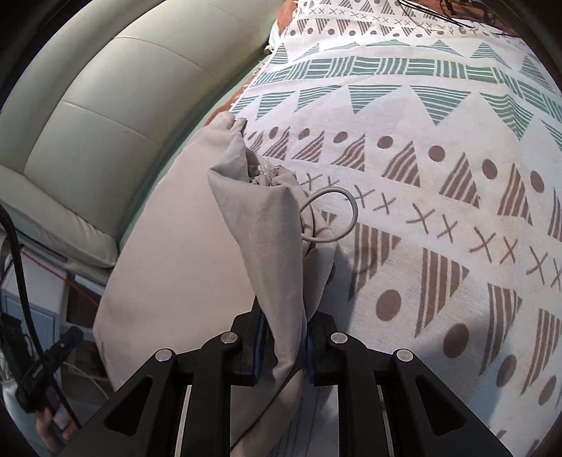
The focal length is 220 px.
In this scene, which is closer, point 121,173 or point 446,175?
point 446,175

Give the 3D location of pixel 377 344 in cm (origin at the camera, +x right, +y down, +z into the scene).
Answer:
(5.1, 5.6, 10.1)

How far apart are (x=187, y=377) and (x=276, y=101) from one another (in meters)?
0.33

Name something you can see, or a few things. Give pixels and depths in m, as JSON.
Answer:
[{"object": "patterned blanket", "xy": [439, 183], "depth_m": 0.114}]

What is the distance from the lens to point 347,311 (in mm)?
118

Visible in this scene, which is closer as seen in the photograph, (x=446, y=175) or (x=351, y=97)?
(x=446, y=175)

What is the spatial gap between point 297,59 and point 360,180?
13.17 inches

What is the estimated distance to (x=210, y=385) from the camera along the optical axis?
0.05 meters

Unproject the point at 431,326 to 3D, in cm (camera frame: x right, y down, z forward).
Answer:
(7.7, 4.4, 8.7)

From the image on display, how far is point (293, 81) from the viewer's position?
0.27 metres

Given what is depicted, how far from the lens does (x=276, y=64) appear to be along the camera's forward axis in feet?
1.07

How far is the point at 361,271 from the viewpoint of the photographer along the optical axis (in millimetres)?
122

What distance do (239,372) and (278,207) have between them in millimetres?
65

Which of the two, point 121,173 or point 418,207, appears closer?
point 418,207

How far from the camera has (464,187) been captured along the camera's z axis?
0.10m

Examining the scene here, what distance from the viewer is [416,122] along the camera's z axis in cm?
13.9

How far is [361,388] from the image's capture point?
0.05 meters

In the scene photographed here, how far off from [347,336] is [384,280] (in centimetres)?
4.9
